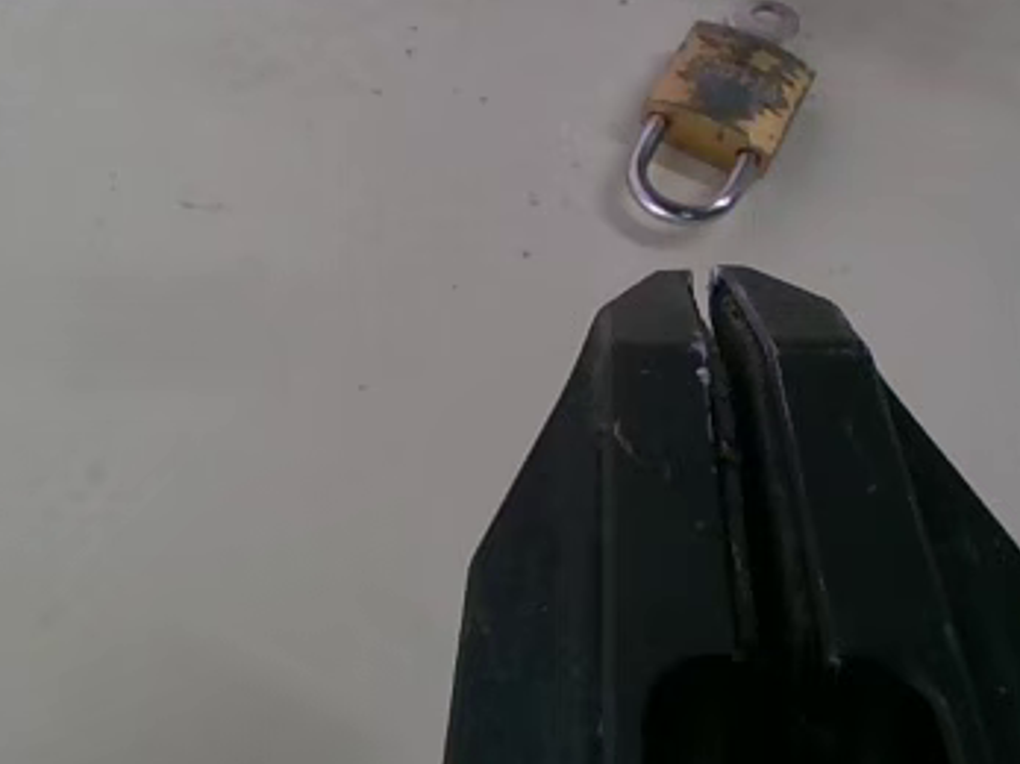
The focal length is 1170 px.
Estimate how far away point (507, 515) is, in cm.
6.8
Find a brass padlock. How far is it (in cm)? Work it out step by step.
Pixel: (727, 98)
Edge pixels: (661, 82), (779, 141)
Size in pixels = sqrt((779 - 661)^2 + (141 - 82)^2) = 132 px
Real size ≈ 2.2 cm
Depth = focal length * real size / size in pixels = 1170 * 2.2 / 132 = 19.5 cm
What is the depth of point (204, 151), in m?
0.180
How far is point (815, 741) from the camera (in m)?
0.061
